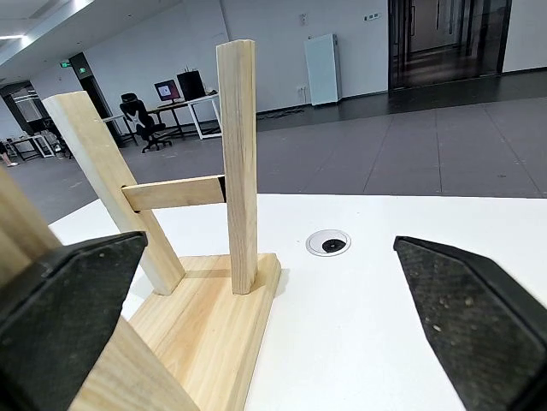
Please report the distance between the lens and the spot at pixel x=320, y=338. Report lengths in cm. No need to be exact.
~23 centimeters
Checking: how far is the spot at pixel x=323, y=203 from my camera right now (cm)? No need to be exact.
~43 centimeters
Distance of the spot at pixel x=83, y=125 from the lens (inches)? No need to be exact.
~9 inches
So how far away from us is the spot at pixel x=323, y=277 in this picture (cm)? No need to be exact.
~29 centimeters
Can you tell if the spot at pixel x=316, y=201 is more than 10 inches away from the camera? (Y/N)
Y
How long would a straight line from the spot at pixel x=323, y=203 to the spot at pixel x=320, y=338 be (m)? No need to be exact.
~0.25 meters
